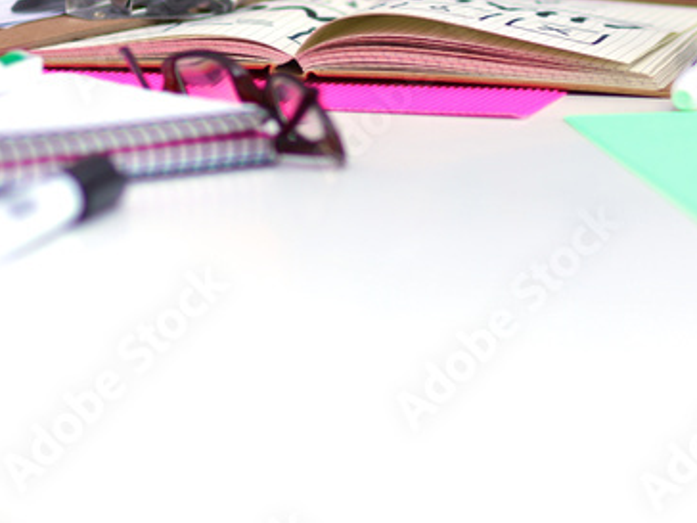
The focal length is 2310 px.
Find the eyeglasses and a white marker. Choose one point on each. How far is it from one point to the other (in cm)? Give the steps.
Eyeglasses: pixel (253, 90), depth ~ 83.4 cm
White marker: pixel (25, 217), depth ~ 73.3 cm
Offset across the image ~ 6.8 cm
Depth offset = 83.4 - 73.3 = 10.1 cm
Distance = sqrt(offset across the image**2 + depth offset**2) = sqrt(6.8**2 + 10.1**2) = 12.2 cm
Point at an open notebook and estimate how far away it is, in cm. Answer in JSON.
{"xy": [441, 37], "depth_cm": 93.4}
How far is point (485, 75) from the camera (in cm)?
92.7
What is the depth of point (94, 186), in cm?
76.1
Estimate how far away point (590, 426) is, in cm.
63.9
